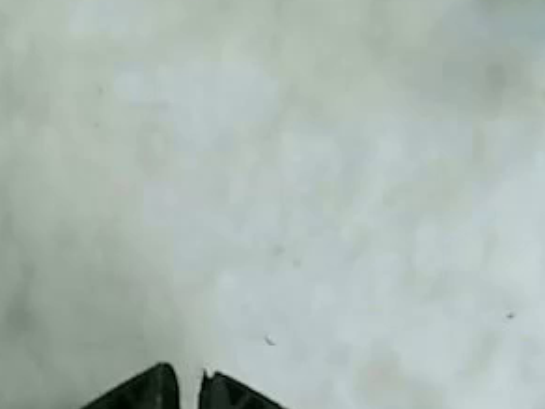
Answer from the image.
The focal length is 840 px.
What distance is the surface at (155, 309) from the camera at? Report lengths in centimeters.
15.5cm.
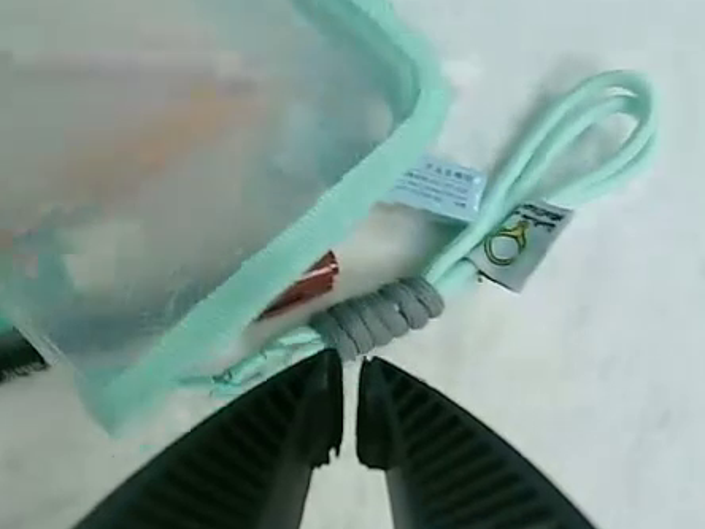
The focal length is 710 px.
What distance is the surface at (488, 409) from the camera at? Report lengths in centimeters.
22.3cm.
